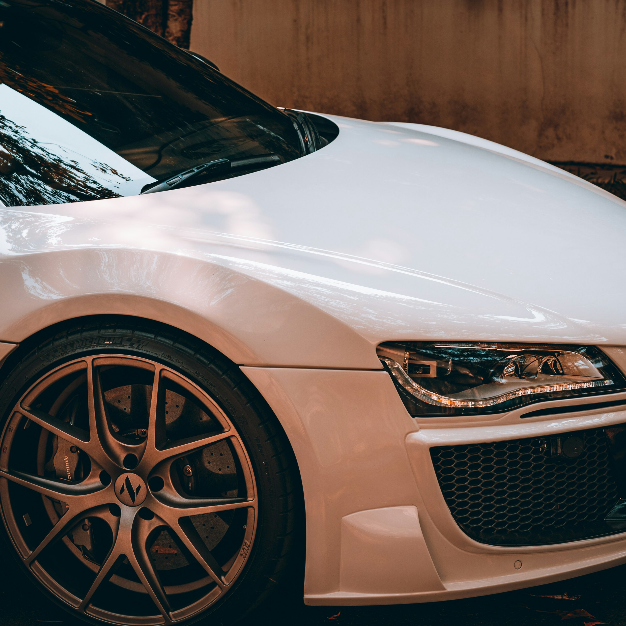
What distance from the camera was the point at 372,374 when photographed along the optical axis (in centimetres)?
256

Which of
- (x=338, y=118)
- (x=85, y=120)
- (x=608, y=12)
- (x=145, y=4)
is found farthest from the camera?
(x=608, y=12)

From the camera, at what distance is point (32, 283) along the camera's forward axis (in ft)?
9.08

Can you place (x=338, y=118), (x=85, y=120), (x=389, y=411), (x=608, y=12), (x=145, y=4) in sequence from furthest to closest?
(x=608, y=12)
(x=145, y=4)
(x=338, y=118)
(x=85, y=120)
(x=389, y=411)

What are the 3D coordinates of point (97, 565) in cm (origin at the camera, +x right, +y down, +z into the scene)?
(-55, 64, 292)

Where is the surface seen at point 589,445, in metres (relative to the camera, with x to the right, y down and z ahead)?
(0.65, 0.31, 2.66)

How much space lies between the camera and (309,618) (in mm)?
2953

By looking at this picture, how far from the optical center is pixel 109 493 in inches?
110

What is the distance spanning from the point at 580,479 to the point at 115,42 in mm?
2105

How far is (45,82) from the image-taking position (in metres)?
3.29

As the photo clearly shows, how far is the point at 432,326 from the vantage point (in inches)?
102

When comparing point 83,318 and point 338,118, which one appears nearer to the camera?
point 83,318

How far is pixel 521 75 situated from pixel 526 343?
6.42 m

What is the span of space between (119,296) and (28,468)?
54 centimetres

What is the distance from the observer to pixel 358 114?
30.3 feet

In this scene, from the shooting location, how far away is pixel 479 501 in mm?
2616

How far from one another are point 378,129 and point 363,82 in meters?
5.25

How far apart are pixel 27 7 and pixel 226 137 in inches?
30.1

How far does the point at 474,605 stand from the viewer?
298cm

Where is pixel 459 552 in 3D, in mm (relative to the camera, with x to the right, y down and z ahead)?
(340, 554, 2617)

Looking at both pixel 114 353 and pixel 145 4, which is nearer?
pixel 114 353

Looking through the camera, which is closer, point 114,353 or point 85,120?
point 114,353

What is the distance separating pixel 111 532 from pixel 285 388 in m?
0.63
